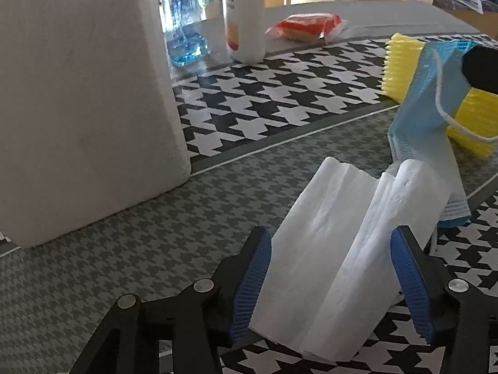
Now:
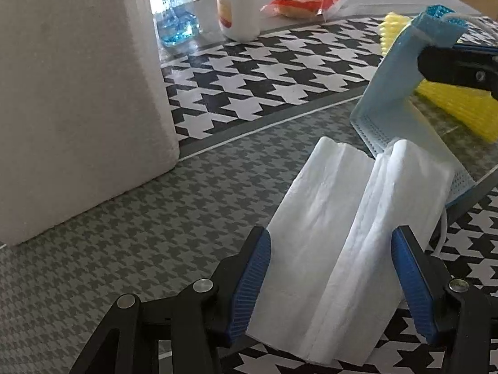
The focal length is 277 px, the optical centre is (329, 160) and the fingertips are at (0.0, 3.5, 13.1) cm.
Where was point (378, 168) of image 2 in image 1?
[383, 185]
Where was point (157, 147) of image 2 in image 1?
[170, 163]
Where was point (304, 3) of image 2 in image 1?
[306, 26]
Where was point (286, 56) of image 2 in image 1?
[290, 78]
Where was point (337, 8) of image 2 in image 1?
[338, 31]
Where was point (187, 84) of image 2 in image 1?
[197, 104]
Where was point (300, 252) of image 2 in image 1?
[303, 256]
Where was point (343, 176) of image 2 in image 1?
[346, 192]
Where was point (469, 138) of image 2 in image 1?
[461, 156]
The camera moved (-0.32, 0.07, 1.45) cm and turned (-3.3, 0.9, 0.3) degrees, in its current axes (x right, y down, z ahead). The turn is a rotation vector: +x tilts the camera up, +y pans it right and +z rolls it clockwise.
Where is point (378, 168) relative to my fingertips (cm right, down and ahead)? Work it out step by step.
Match in image 1: (383, 185)
Lens distortion: small
Without the rotation = (383, 185) rotated by (3.3, -0.9, -0.3) degrees = (378, 169)
Parallax in y = 169 - 168 = 1 px, too small to triangulate
Depth ~ 13.1 cm
Right of the camera = (x - centre x) * depth / focal length = (378 - 329) * 13.1 / 277 = 2.3 cm
Down from the camera = (y - centre y) * depth / focal length = (168 - 160) * 13.1 / 277 = 0.4 cm
Offset = (right, down, depth) - fingertips = (2.3, 0.4, 13.1) - (0.0, 3.5, 13.1) = (2.3, -3.1, 0.0) cm
Between the fingers? no
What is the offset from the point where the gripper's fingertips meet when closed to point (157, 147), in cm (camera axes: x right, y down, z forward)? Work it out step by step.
Match in image 1: (170, 163)
Lens distortion: too large to triangulate
Depth ~ 11.6 cm
Right of the camera ~ -8.4 cm
Down from the camera ~ -0.6 cm
Offset = (right, down, depth) - fingertips = (-8.4, -0.6, 11.6) - (0.0, 3.5, 13.1) = (-8.4, -4.1, -1.5) cm
Between the fingers? no
